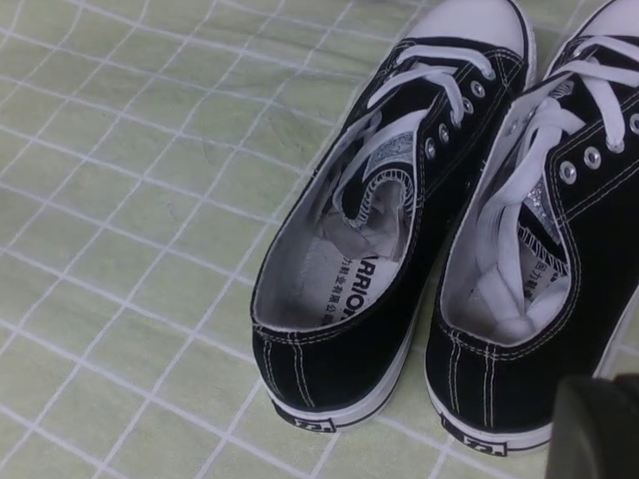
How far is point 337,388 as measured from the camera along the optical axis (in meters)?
0.334

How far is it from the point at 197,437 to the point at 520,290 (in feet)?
0.543

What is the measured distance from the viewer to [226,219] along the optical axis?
1.462 feet

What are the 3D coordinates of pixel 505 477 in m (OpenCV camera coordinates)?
(0.079, 0.101, 0.338)

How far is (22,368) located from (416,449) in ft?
0.703

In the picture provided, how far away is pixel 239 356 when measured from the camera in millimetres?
394

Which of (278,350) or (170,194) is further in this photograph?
(170,194)

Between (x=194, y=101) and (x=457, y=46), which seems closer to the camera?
(x=457, y=46)

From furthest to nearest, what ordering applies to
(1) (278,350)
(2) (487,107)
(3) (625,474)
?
(2) (487,107) → (1) (278,350) → (3) (625,474)

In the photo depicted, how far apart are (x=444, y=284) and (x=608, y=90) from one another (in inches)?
4.76

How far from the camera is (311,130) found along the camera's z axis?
1.541 ft

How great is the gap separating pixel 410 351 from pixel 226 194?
147 millimetres

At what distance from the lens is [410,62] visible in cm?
40.5

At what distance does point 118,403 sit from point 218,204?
0.128 metres

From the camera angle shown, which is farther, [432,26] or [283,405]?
[432,26]

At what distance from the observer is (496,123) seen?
395mm

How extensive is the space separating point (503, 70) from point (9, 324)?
0.985ft

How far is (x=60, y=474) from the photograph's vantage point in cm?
37.6

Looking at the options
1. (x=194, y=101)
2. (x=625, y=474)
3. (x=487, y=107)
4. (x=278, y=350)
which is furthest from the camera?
(x=194, y=101)

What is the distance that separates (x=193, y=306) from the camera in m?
0.416

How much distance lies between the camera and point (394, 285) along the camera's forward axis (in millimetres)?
331

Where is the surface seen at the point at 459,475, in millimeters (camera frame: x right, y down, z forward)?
(60, 102, 342)

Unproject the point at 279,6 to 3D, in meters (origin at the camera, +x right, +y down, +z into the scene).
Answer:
(-0.028, -0.162, 0.544)
